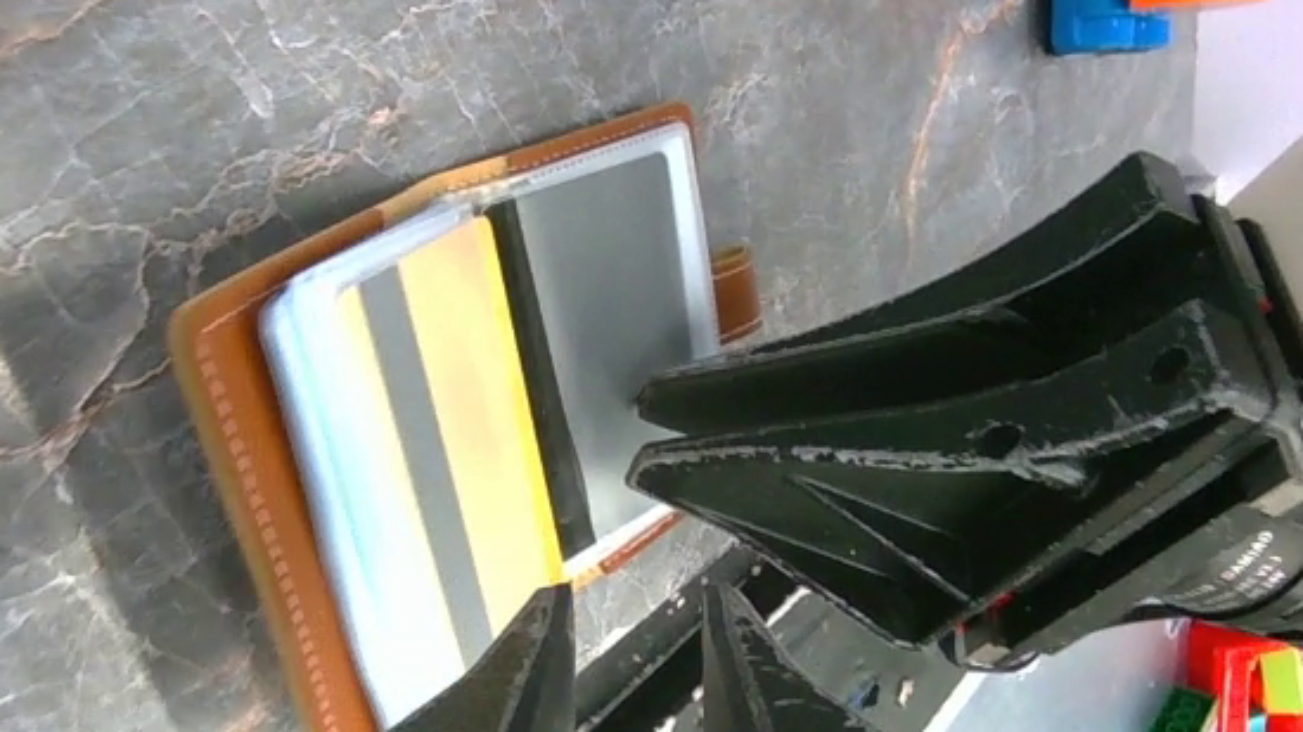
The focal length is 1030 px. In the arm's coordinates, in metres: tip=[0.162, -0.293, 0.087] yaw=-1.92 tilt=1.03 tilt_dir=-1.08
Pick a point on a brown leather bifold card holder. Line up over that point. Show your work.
Brown leather bifold card holder: at (562, 207)
Spot straight below the gripper: (384, 542)
Error right in the image ≈ 0.049 m
Error up in the image ≈ 0.064 m
Image right, in the arm's axes = (cos(yaw), sin(yaw)) = (cos(-1.92), sin(-1.92)) = (-0.342, -0.940)
Image up, in the arm's axes = (-sin(yaw), cos(yaw)) = (0.940, -0.342)
Move = error right · image right + error up · image up = 0.049 · (-0.342, -0.940) + 0.064 · (0.940, -0.342) = (0.043, -0.068) m
Goal = tip + move = (0.162, -0.293) + (0.043, -0.068) = (0.205, -0.361) m
Distance to move = √(0.043² + (-0.068)²) = 0.080 m
Lined up to begin with (within 0.02 m)? 0.080 ≥ 0.02, so no
